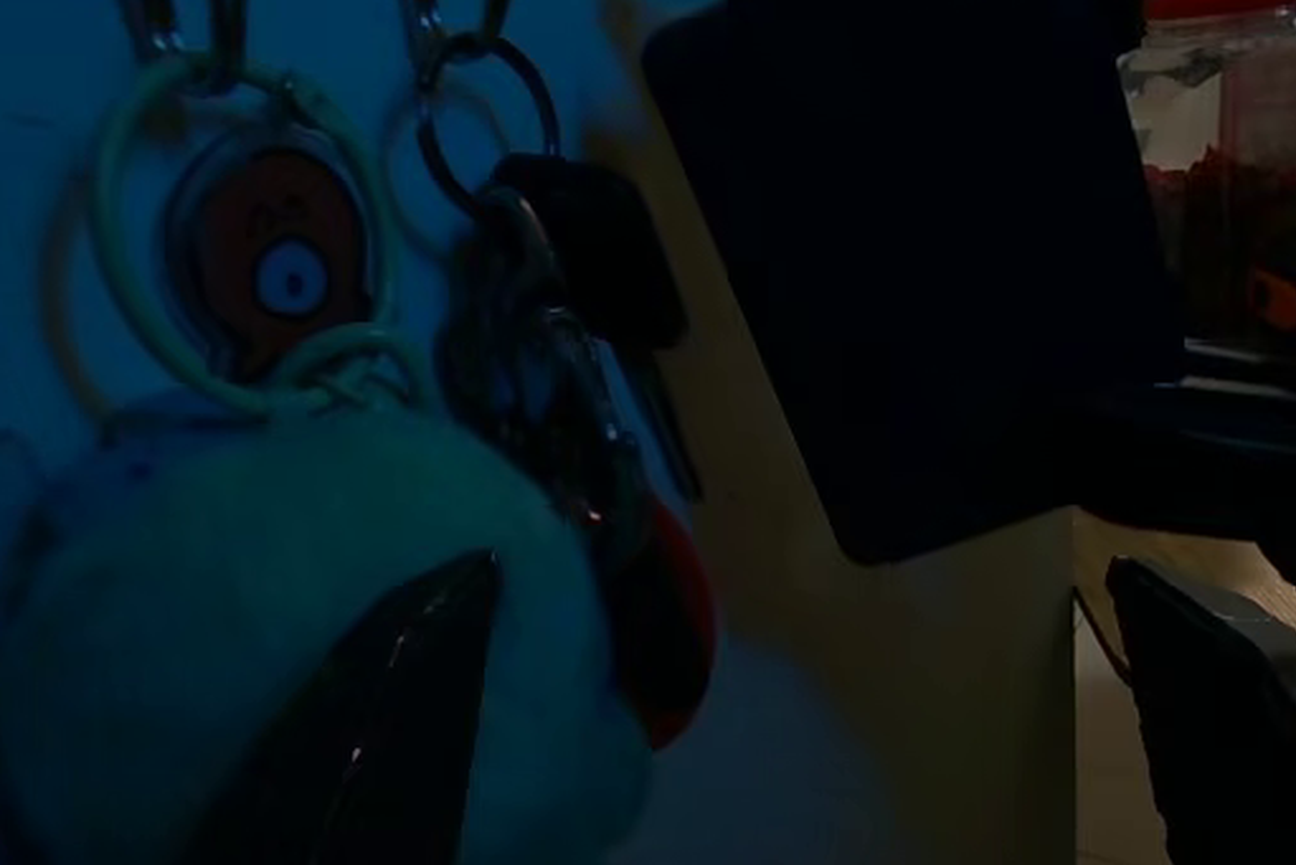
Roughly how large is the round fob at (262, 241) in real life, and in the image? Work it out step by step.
Real size ≈ 2.3 cm
Endpoints: (213, 148), (311, 334)
Size in pixels = sqrt((311 - 213)^2 + (334 - 148)^2) = 210 px
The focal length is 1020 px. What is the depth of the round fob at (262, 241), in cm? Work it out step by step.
Depth = focal length * real size / size in pixels = 1020 * 2.3 / 210 = 11.2 cm
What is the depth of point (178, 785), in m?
0.088
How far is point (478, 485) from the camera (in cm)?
11.1
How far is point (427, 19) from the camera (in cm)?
13.5
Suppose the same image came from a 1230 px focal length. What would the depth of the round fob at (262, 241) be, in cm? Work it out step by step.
Depth = focal length * real size / size in pixels = 1230 * 2.3 / 210 = 13.5 cm
